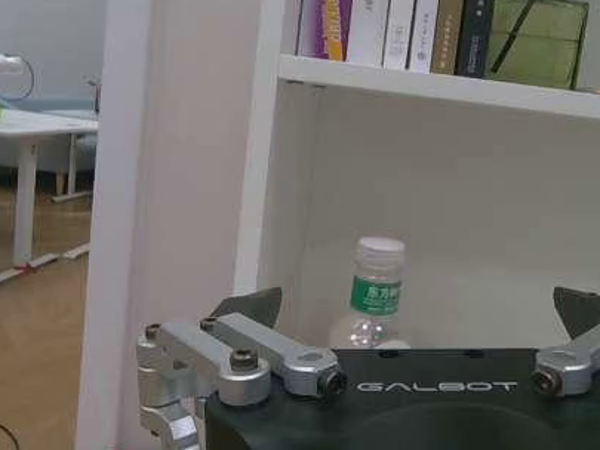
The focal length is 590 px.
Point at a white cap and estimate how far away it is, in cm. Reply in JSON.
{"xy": [378, 252], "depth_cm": 47.4}
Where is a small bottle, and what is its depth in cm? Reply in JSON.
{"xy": [368, 327], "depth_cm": 47.8}
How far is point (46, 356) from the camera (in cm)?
212.2
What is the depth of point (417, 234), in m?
0.700
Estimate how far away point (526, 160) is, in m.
0.689
